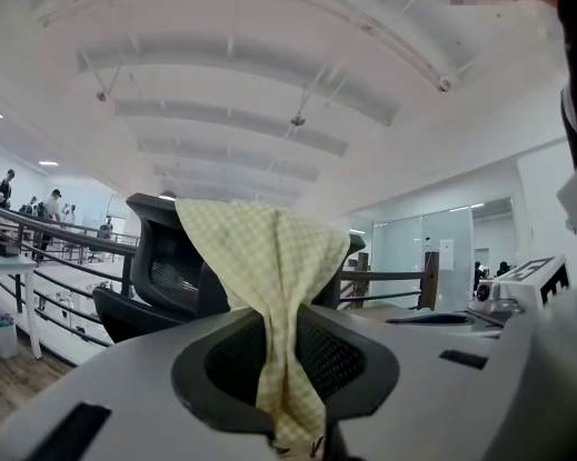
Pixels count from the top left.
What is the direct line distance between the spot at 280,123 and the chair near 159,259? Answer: approximately 346 centimeters
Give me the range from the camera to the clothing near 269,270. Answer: approximately 11 centimeters
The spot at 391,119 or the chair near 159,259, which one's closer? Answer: the chair near 159,259
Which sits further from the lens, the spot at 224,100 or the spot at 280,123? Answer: the spot at 280,123
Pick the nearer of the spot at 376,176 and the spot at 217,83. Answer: the spot at 217,83
